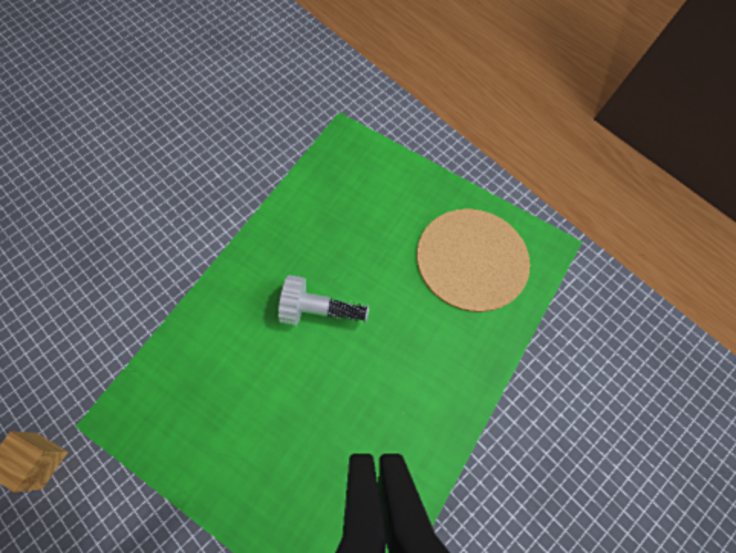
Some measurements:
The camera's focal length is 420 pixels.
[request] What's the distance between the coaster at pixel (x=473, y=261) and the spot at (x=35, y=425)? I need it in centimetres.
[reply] Around 37.1 centimetres.
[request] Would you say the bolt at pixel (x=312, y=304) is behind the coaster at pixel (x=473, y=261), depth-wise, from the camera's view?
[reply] No.
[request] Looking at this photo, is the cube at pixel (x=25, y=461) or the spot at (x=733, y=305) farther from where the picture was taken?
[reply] The spot at (x=733, y=305).
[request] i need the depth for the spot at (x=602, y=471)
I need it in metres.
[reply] Around 0.317 metres.
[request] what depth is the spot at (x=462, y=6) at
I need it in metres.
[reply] Around 1.838 metres.
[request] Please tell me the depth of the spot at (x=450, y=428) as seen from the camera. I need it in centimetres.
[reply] Around 31.9 centimetres.
